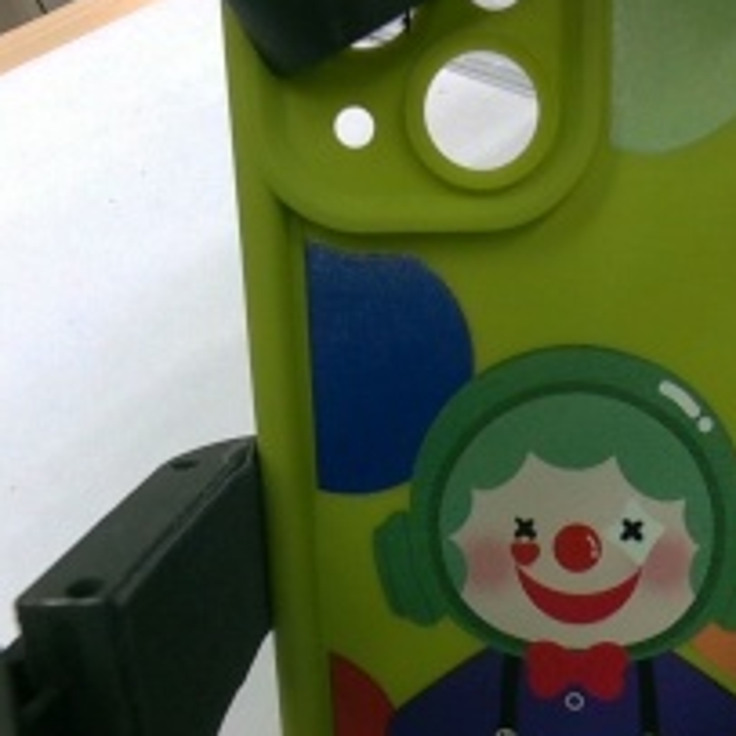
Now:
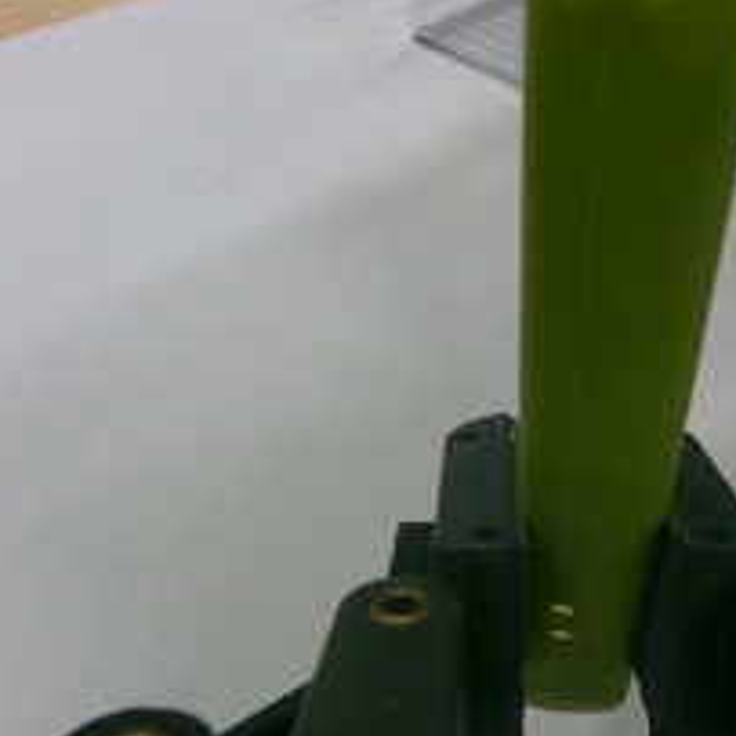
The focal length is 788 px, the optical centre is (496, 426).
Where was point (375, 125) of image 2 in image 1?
hidden
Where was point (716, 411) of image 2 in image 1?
hidden
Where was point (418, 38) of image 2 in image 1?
hidden
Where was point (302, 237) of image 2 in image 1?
[231, 250]
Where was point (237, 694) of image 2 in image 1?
hidden
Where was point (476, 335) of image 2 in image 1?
hidden
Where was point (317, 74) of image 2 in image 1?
hidden
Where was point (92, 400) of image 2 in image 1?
[27, 436]
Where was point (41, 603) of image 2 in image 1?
out of view
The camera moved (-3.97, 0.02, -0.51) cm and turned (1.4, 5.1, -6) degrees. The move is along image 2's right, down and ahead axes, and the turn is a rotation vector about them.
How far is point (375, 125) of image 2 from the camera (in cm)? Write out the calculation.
Same point in image 1: hidden, so can't triangulate
Depth ≈ 30.1 cm
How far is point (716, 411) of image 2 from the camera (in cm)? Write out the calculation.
Same point in image 1: hidden, so can't triangulate
Depth ≈ 21.7 cm
